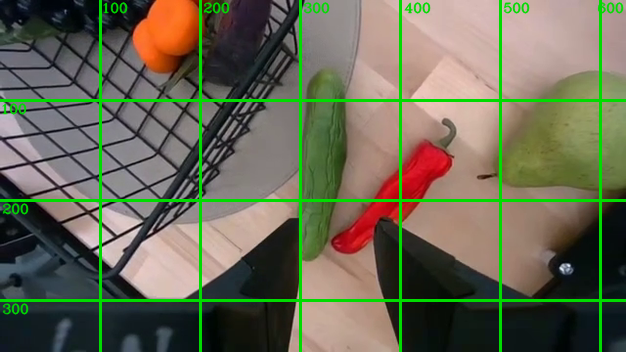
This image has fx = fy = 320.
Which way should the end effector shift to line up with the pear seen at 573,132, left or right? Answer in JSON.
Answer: {"estimate": "right"}
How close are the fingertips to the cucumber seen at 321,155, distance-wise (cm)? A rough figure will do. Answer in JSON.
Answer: {"estimate_cm": 15}
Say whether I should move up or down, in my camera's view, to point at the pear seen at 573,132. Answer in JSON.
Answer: {"estimate": "up"}
